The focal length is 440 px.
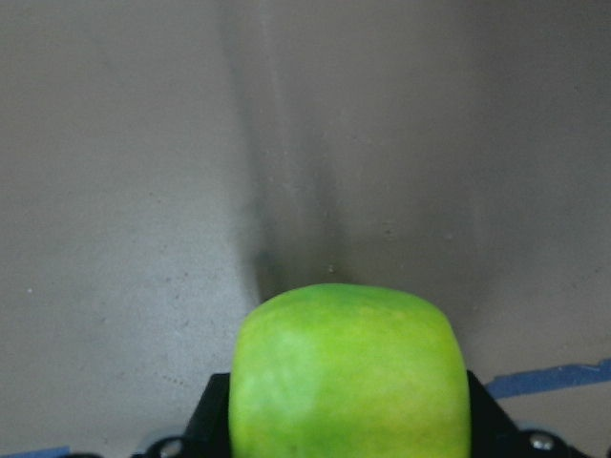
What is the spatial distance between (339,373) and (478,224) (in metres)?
0.09

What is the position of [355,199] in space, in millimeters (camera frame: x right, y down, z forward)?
(17, -10, 167)

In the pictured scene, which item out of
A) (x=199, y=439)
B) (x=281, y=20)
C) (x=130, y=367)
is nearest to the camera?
(x=199, y=439)

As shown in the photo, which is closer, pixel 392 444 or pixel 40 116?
pixel 392 444

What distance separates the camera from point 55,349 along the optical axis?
0.595ft

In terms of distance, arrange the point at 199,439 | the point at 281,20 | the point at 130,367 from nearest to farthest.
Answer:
the point at 199,439
the point at 281,20
the point at 130,367

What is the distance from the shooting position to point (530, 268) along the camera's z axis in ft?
0.56

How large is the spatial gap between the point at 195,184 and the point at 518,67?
12.6 cm

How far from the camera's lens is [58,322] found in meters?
0.18

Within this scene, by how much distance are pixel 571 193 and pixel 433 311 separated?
0.240 feet

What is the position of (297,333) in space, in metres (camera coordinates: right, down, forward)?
(-0.004, 0.030, 0.122)

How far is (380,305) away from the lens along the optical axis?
130 millimetres

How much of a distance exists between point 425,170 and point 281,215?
57mm

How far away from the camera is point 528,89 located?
159 millimetres

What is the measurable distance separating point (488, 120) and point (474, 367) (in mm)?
97

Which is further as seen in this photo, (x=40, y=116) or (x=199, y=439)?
(x=40, y=116)

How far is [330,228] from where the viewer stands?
169 millimetres

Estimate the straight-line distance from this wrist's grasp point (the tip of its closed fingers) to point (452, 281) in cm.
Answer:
6.0

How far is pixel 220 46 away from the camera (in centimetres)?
15.9

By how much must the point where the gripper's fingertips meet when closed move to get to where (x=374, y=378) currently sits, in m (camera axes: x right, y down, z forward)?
(0.005, -0.021, -0.046)

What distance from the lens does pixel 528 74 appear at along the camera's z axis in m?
0.16

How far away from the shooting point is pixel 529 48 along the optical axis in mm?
156

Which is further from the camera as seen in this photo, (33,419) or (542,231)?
(33,419)

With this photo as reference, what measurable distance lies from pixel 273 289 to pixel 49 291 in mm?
91

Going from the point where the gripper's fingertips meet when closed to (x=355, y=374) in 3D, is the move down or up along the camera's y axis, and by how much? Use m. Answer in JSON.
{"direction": "up", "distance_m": 0.022}

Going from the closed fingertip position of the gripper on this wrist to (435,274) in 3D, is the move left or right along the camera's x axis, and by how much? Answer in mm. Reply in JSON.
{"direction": "right", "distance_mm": 38}

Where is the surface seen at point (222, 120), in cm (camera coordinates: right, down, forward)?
(-3.3, -3.9, 16.3)
